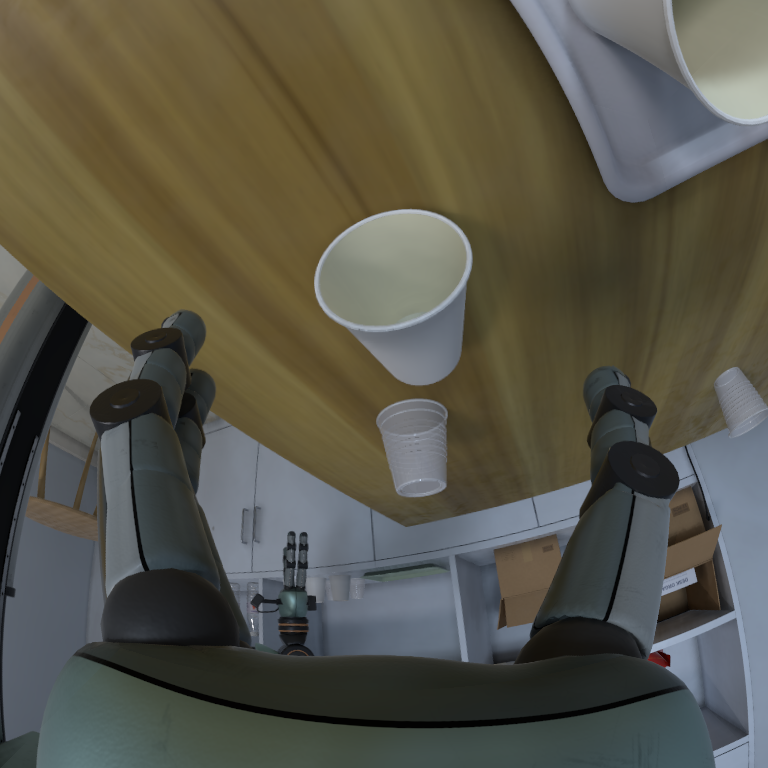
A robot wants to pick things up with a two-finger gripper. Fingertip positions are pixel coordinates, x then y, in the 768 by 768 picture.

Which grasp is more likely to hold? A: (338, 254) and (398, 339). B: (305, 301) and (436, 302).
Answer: A

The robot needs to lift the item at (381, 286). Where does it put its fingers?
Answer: [[391, 259], [401, 300]]

